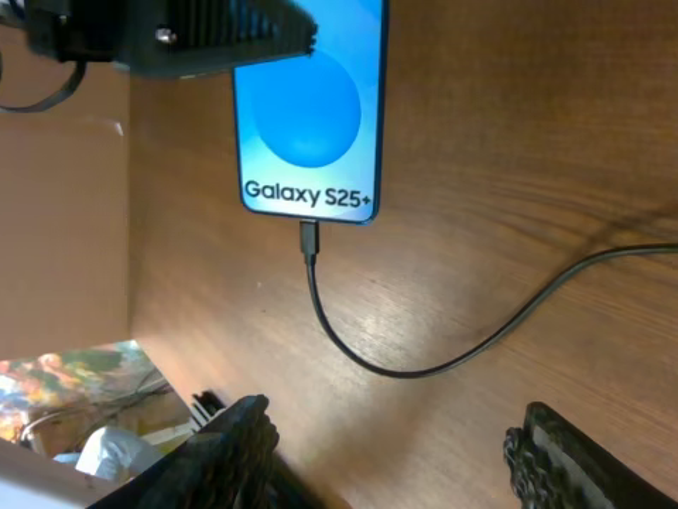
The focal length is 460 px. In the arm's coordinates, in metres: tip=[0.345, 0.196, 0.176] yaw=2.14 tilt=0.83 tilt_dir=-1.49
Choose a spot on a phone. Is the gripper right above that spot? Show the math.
Phone: at (308, 98)
Spot straight below the gripper: (656, 304)
Gap right in the image ~ -0.122 m
Gap up in the image ~ 0.098 m
Image right, in the arm's axes = (cos(yaw), sin(yaw)) = (cos(2.14), sin(2.14)) = (-0.539, 0.842)
Image up, in the arm's axes = (-sin(yaw), cos(yaw)) = (-0.842, -0.539)
Move = gap right * image right + gap up * image up = -0.122 * (-0.539, 0.842) + 0.098 * (-0.842, -0.539) = (-0.017, -0.156) m
Target = tip + move = (0.345, 0.196) + (-0.017, -0.156) = (0.328, 0.040) m
Distance to move = sqrt((-0.017)**2 + (-0.156)**2) = 0.157 m
Lined up (within 0.02 m)? 0.157 >= 0.02, so no
